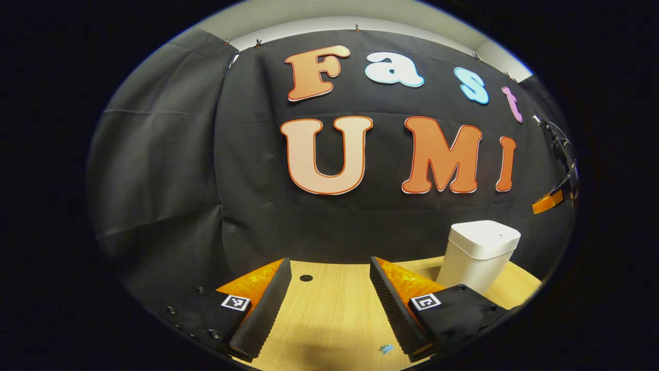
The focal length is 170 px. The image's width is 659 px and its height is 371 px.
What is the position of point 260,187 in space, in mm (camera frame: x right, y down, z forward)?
(-269, -8, 604)

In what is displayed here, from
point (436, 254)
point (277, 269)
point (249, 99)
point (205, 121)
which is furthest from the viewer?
point (436, 254)

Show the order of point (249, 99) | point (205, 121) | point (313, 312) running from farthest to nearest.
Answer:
point (249, 99) → point (205, 121) → point (313, 312)

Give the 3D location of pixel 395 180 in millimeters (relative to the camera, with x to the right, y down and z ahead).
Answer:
(237, -37, 553)

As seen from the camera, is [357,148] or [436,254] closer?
[357,148]

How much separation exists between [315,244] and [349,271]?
0.656 ft

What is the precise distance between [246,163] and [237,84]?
0.432m

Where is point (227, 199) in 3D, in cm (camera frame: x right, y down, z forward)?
(-37.4, 4.2, 52.5)

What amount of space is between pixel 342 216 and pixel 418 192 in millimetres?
310

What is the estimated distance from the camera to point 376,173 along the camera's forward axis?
55.7 centimetres

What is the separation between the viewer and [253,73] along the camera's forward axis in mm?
536

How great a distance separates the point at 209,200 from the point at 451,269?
2.776 feet

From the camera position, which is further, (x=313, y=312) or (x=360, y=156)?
(x=360, y=156)

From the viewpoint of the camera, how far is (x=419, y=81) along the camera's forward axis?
45.0 centimetres

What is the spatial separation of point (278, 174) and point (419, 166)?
0.538m

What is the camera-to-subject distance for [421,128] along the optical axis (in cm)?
48.5

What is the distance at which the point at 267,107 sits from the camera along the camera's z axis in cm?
58.6

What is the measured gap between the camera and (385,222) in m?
0.604

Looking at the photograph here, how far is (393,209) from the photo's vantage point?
585mm

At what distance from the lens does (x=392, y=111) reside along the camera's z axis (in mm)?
493

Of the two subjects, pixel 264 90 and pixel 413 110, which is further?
pixel 264 90

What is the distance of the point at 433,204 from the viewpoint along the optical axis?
55.3 centimetres

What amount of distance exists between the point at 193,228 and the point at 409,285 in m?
0.603
